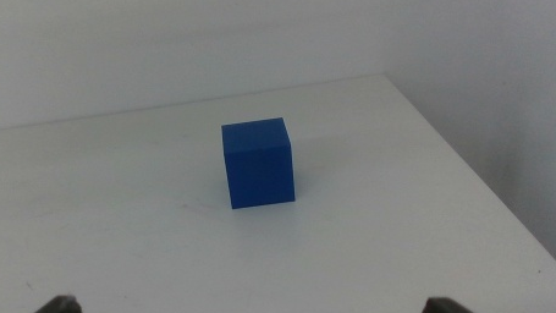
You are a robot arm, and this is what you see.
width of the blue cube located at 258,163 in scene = 2.0 inches.
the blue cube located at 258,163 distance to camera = 16.3 inches.
